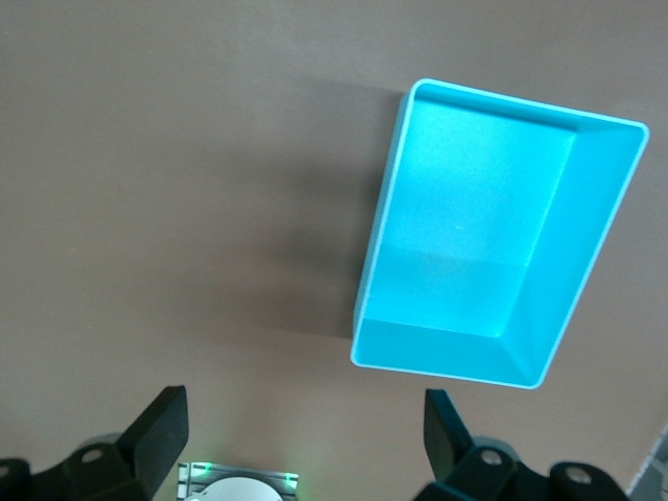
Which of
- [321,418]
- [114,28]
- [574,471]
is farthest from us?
[321,418]

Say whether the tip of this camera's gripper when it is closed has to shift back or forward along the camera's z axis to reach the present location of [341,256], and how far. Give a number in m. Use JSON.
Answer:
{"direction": "forward", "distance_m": 0.372}

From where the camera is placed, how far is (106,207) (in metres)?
0.50

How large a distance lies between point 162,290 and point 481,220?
1.429 feet

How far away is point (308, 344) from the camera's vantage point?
1.913ft

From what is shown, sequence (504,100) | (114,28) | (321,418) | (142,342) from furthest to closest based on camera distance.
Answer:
(321,418), (142,342), (114,28), (504,100)

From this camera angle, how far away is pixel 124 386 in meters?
0.60

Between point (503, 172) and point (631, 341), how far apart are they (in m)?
0.34

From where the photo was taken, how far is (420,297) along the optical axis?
0.56 metres

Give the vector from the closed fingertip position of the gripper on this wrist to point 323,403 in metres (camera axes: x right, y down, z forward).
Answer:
(-0.010, 0.174, 0.458)

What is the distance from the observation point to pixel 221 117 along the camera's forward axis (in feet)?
1.54

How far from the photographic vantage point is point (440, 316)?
1.876 feet

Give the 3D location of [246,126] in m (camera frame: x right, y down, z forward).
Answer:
(-0.106, -0.148, 0.475)

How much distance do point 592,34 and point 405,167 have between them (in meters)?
0.25

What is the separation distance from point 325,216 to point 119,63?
291 mm

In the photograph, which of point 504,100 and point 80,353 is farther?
point 80,353

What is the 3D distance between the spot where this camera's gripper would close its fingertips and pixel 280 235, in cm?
37.4

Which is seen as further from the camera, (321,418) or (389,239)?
(321,418)

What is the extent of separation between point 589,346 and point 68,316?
75.3 cm

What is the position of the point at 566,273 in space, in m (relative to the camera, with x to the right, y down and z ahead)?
(0.271, 0.026, 0.473)

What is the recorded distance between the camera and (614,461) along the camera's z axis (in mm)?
682

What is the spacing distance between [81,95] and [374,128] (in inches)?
13.34

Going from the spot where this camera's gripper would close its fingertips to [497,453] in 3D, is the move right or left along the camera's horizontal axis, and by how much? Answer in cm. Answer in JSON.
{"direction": "right", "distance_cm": 5.3}

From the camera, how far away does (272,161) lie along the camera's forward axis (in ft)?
1.61

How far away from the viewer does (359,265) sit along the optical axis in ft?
1.78

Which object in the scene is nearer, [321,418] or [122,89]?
[122,89]

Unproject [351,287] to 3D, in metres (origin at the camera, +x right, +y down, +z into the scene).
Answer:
(0.020, 0.048, 0.553)
